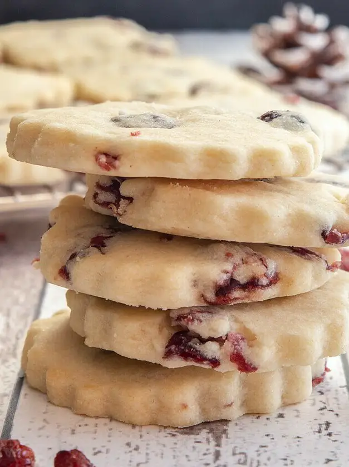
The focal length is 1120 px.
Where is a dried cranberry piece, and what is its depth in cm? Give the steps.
Location: (236, 286)
Endpoints: (204, 299), (278, 276)
Size in pixels = sqrt((278 - 204)^2 + (299 - 276)^2) = 77 px
True size: about 1.5 cm
Depth = focal length * true size / size in pixels = 1120 * 1.5 / 77 = 21.8 cm
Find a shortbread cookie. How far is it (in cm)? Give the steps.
Location: (165, 142)
Endpoints: (9, 135), (321, 149)
Size in pixels = sqrt((321 - 9)^2 + (149 - 135)^2) = 312 px
True size: about 6.1 cm
Depth = focal length * true size / size in pixels = 1120 * 6.1 / 312 = 21.9 cm
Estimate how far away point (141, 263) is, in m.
0.22
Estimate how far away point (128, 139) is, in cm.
21.2
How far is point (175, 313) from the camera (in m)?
0.22
